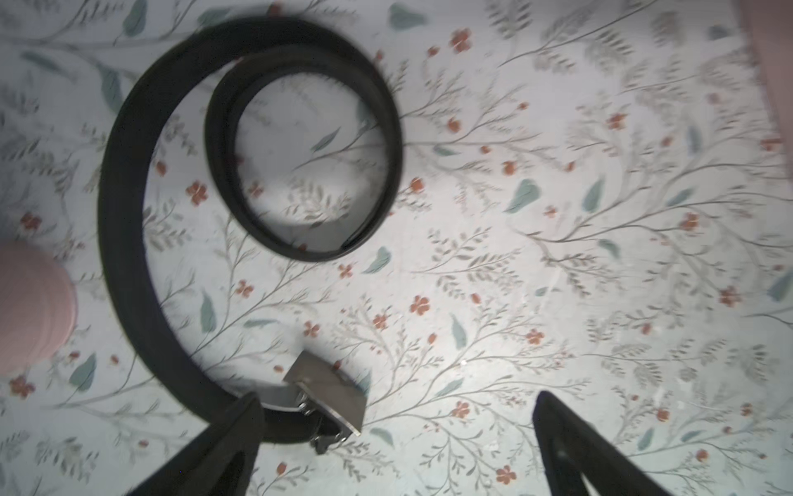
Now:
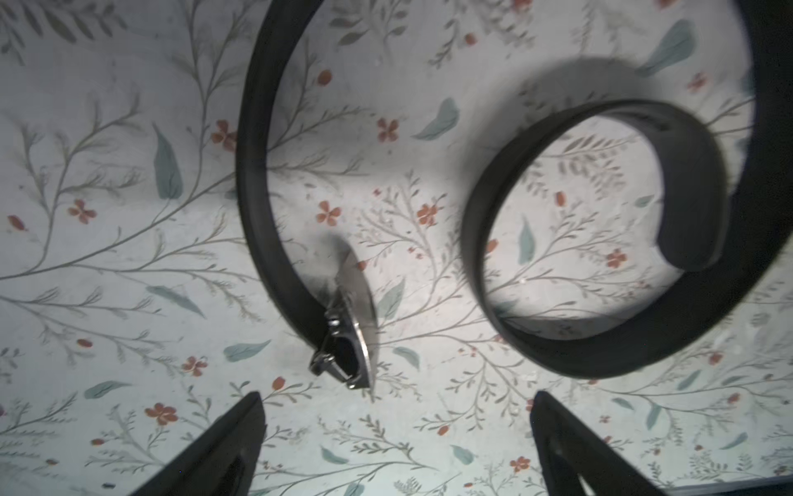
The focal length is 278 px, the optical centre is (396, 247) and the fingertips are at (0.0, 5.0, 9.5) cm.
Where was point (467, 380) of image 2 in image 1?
[437, 454]
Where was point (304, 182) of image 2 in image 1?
[294, 311]
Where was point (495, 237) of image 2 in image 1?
[433, 331]
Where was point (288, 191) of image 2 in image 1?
[283, 318]
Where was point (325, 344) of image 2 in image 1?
[319, 428]
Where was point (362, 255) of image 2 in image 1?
[337, 356]
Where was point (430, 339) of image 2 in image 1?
[398, 419]
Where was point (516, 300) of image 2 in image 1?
[462, 378]
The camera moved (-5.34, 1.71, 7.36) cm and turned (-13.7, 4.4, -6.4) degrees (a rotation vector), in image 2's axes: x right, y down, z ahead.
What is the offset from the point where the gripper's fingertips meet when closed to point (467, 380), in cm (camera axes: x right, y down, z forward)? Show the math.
Same point in image 1: (437, 454)
Lens distortion: small
With the camera's turn undone = (437, 454) rotated by (13.7, -4.4, 6.4) degrees = (395, 366)
Parallax in x = 395 − 467 = -72 px
Pixels from centre = 395 − 396 = -1 px
Depth = (focal length × move right − pixels from centre × move ahead) / parallax = (278 × (-5.34) − (-1) × 7.36) / (-72) = (-1484.52 − (-7.36)) / (-72) = -1477.16 / (-72) = 20.5 cm
Right of the camera ≈ 5.2 cm
Down from the camera ≈ 9.1 cm
Offset = (right, down, depth) − fingertips = (5.2, 9.1, 20.5) − (0.0, 5.0, 9.5) = (5.2, 4.1, 11.0) cm
Is that point where the fingertips would close? no
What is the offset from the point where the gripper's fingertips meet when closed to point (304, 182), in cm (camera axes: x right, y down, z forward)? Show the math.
Same point in image 1: (294, 311)
Lens distortion: small, but non-square pixels can throw off triangulation
Depth by eye ≈ 15.3 cm
Right of the camera ≈ -5.0 cm
Down from the camera ≈ -3.3 cm
Offset = (right, down, depth) − fingertips = (-5.0, -3.3, 15.3) − (0.0, 5.0, 9.5) = (-5.0, -8.3, 5.8) cm
Is that point where the fingertips would close? no
